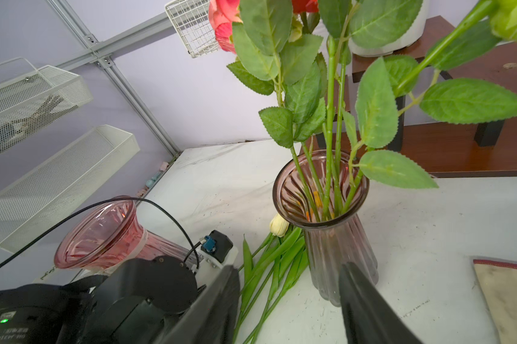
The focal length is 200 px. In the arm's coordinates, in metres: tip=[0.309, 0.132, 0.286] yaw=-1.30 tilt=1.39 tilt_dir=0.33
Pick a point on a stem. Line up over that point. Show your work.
Stem: pixel (485, 6)
Where the gripper would land: below the image
Offset right in the image: about 0.127 m
Offset up in the image: about 0.088 m
Image right, in the arm's axes = (cos(yaw), sin(yaw)) = (cos(-1.30), sin(-1.30)) = (0.267, -0.964)
Image up, in the arm's axes = (-sin(yaw), cos(yaw)) = (0.964, 0.267)
Move = offset right * image right + offset up * image up = 0.127 * (0.267, -0.964) + 0.088 * (0.964, 0.267) = (0.119, -0.099) m
Goal = tip + move = (0.309, 0.132) + (0.119, -0.099) = (0.428, 0.033) m
Length of the move = sqrt(0.119^2 + (-0.099)^2) = 0.155 m
Lined up before moving (within 0.02 m)? 0.155 >= 0.02, so no
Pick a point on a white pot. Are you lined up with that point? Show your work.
White pot: pixel (415, 35)
Where the gripper would land: below the image
Offset right in the image: about 0.187 m
Offset up in the image: about 0.293 m
Image right, in the arm's axes = (cos(yaw), sin(yaw)) = (cos(-1.30), sin(-1.30)) = (0.267, -0.964)
Image up, in the arm's axes = (-sin(yaw), cos(yaw)) = (0.964, 0.267)
Move = offset right * image right + offset up * image up = 0.187 * (0.267, -0.964) + 0.293 * (0.964, 0.267) = (0.332, -0.102) m
Goal = tip + move = (0.309, 0.132) + (0.332, -0.102) = (0.641, 0.030) m
Length of the move = sqrt(0.332^2 + (-0.102)^2) = 0.347 m
Lined up (within 0.02 m)? 0.347 >= 0.02, so no
